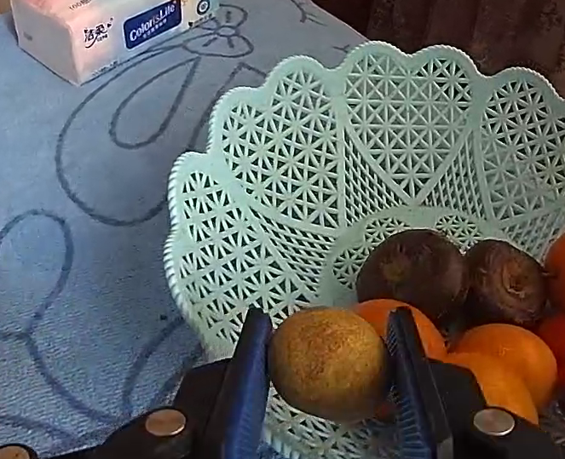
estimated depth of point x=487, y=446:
7.3 centimeters
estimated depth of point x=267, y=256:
20.5 centimeters
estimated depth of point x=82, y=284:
20.1 centimeters
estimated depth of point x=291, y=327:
11.5 centimeters
